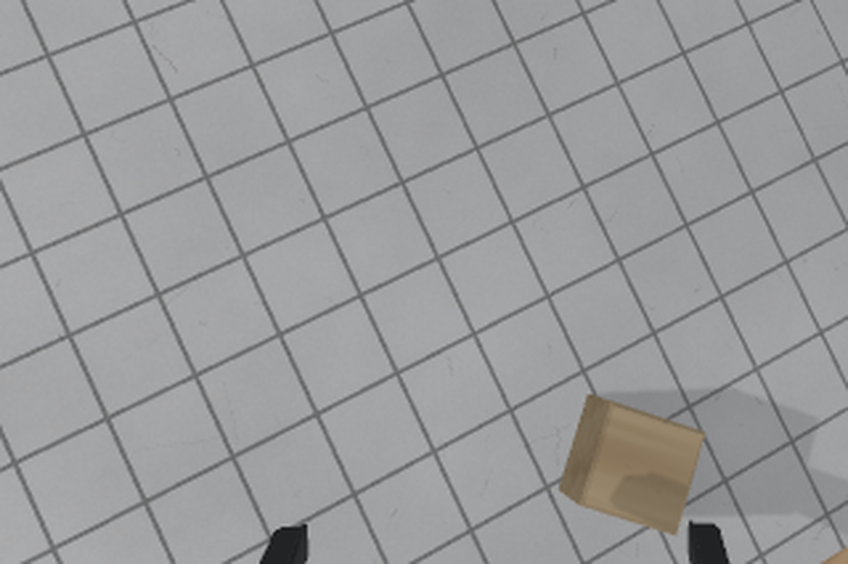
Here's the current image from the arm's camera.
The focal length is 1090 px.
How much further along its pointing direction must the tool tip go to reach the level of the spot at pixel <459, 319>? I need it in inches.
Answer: 2.8 in
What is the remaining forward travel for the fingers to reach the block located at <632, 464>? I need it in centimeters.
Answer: 4.7 cm
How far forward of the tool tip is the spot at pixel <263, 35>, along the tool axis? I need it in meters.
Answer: 0.091 m
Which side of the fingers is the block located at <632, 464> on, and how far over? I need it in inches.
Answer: Right 0.9 in
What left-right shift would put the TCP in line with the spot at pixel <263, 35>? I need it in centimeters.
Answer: Left 5.4 cm
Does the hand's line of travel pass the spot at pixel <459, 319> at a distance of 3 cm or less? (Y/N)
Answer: Y
